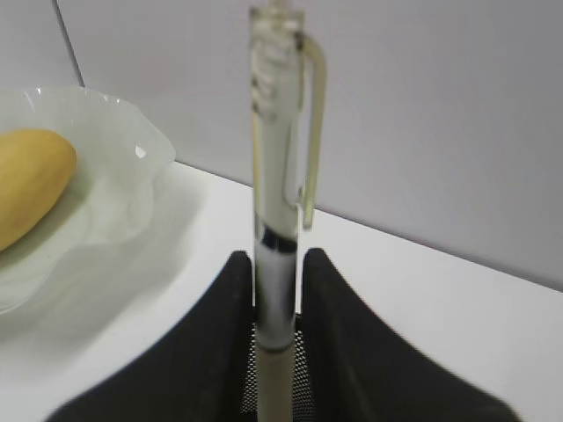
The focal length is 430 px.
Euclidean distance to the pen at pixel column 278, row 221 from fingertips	0.027 m
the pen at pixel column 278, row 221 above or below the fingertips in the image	above
